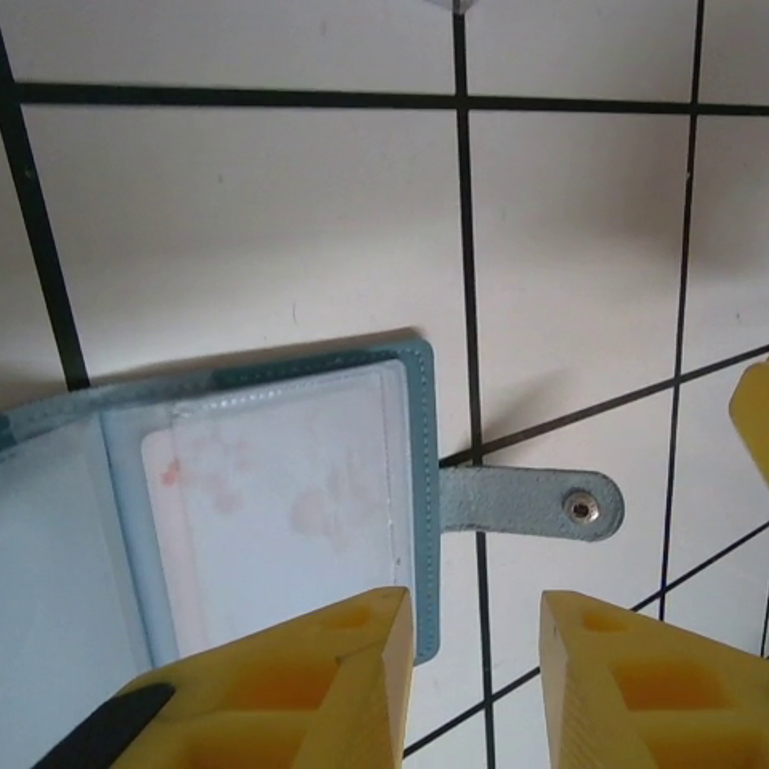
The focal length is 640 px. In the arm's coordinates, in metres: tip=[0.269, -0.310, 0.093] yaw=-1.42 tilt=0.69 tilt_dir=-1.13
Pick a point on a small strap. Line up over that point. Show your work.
Small strap: at (507, 500)
Going straight down, the gripper lands at: (276, 463)
Offset right in the image ~ 0.066 m
Offset up in the image ~ -0.025 m
Image right, in the arm's axes = (cos(yaw), sin(yaw)) = (cos(-1.42), sin(-1.42)) = (0.150, -0.989)
Image up, in the arm's axes = (-sin(yaw), cos(yaw)) = (0.989, 0.150)
Move = offset right * image right + offset up * image up = 0.066 * (0.150, -0.989) + (-0.025) * (0.989, 0.150) = (-0.015, -0.069) m
Goal = tip + move = (0.269, -0.310) + (-0.015, -0.069) = (0.254, -0.379) m
Distance to move = sqrt((-0.015)**2 + (-0.069)**2) = 0.071 m
Lined up before moving (within 0.02 m)? 0.071 >= 0.02, so no
